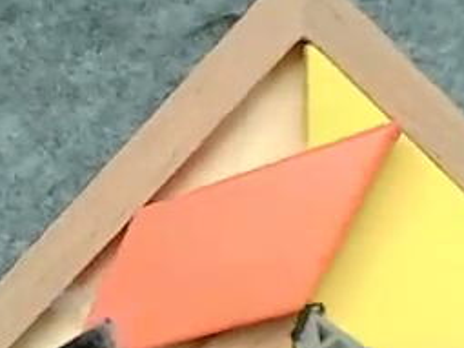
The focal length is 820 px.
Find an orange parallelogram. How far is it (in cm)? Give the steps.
Location: (242, 239)
Edge pixels: (226, 180), (273, 317)
Size in the image = sqrt((273 - 226)^2 + (317 - 180)^2) = 145 px
Physical size ≈ 2.6 cm
Depth = focal length * physical size / size in the image = 820 * 2.6 / 145 = 14.7 cm
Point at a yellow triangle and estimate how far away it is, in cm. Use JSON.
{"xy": [452, 286], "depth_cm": 15.0}
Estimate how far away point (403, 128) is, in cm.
14.6
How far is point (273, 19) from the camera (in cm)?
14.5
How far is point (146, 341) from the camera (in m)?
0.153
